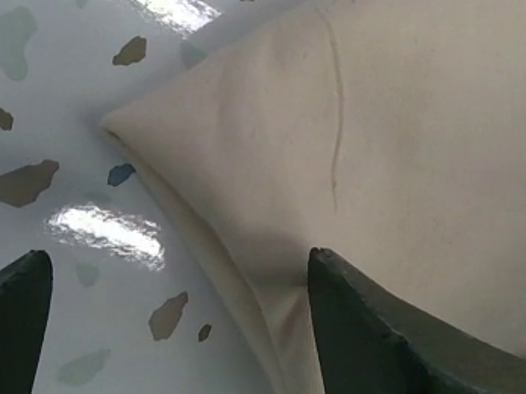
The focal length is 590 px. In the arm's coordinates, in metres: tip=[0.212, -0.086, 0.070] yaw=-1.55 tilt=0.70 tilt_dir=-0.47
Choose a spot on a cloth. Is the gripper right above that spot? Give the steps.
Cloth: at (464, 120)
Where the gripper would land: (122, 196)
Error right in the image ≈ 0.095 m
Error up in the image ≈ 0.029 m
Image right, in the arm's axes = (cos(yaw), sin(yaw)) = (cos(-1.55), sin(-1.55)) = (0.021, -1.000)
Image up, in the arm's axes = (-sin(yaw), cos(yaw)) = (1.000, 0.021)
Move = error right · image right + error up · image up = 0.095 · (0.021, -1.000) + 0.029 · (1.000, 0.021) = (0.031, -0.094) m
Target = tip + move = (0.212, -0.086) + (0.031, -0.094) = (0.243, -0.180) m
Length of the move = √(0.031² + (-0.094)²) = 0.099 m
Lined up (within 0.02 m)? 0.099 ≥ 0.02, so no
